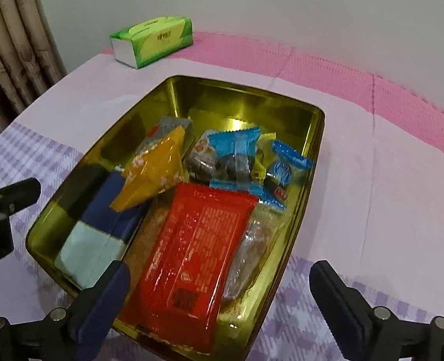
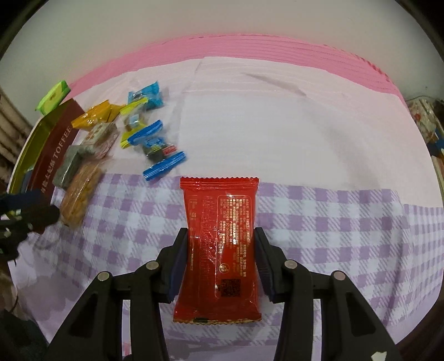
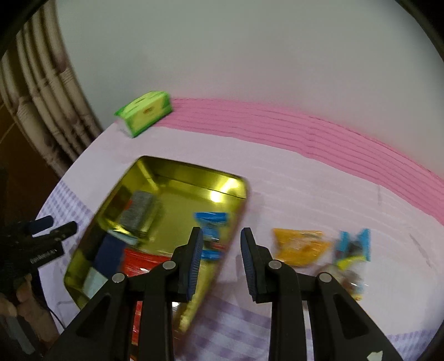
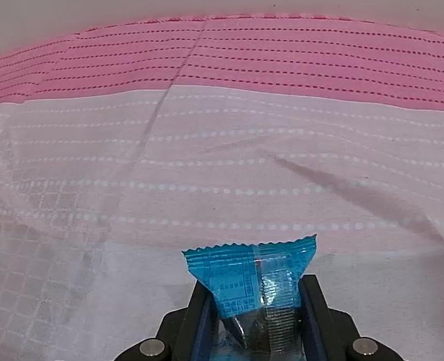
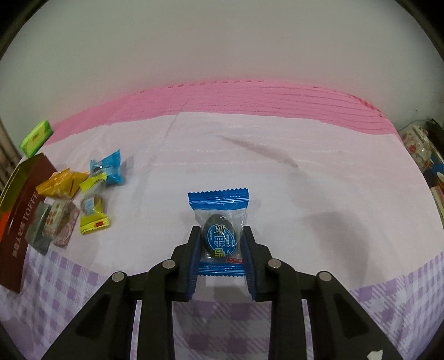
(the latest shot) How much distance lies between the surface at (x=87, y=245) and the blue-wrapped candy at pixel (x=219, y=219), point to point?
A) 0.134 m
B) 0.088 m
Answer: A
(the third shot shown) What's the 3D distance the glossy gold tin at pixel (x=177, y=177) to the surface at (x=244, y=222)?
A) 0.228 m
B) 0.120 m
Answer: B
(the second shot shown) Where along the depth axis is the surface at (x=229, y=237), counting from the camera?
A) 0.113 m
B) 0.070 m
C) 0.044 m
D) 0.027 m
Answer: A
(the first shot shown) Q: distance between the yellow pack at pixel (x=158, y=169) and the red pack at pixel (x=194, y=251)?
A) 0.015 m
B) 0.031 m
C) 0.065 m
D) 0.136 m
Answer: C
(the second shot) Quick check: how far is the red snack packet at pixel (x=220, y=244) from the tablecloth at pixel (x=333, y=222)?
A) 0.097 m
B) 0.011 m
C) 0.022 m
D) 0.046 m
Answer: A
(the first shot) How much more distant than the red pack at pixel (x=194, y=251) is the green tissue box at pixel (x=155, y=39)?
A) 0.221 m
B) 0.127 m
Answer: A
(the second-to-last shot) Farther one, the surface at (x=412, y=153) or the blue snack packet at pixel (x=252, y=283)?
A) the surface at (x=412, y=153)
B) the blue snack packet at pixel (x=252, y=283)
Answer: A
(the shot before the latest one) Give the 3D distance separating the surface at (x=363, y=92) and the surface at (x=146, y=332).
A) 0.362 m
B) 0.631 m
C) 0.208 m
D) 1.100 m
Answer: C
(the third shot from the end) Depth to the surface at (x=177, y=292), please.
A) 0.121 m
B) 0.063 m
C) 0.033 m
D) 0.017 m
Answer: B
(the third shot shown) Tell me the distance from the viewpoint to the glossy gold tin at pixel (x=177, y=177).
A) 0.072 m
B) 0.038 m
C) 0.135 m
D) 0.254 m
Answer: D
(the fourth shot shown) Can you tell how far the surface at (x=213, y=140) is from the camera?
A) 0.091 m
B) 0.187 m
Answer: B
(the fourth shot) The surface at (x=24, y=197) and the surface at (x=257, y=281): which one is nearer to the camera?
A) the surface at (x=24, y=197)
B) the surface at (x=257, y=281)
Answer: B
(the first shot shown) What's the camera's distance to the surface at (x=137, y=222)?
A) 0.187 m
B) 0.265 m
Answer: A
